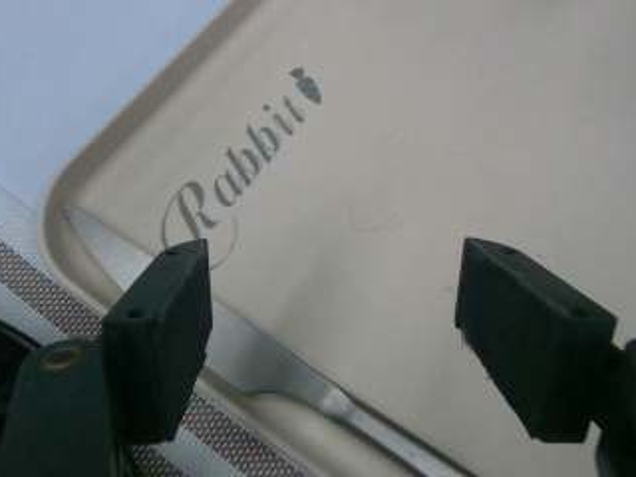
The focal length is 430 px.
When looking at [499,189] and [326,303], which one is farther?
[499,189]

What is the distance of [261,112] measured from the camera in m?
0.186

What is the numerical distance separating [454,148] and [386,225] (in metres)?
0.049

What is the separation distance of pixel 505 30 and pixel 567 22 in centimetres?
3.4

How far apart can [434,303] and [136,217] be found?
121 millimetres

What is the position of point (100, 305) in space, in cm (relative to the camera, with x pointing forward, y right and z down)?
(14.6, -7.6, 2.3)

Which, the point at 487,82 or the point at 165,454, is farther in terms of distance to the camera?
the point at 487,82

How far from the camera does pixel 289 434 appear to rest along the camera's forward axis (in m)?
0.147

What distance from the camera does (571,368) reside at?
0.072 metres

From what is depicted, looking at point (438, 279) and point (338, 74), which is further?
point (338, 74)

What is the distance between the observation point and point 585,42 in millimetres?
220

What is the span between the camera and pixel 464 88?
0.203 metres

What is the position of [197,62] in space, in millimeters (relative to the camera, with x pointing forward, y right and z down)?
(187, -53, -77)

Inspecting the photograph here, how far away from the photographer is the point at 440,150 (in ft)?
0.626

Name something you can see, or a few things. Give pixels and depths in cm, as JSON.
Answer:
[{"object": "steel knife", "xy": [277, 366], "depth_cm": 15.3}]

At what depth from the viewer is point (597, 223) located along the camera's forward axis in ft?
0.618

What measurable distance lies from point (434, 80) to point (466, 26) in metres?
0.039

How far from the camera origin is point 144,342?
0.066 meters
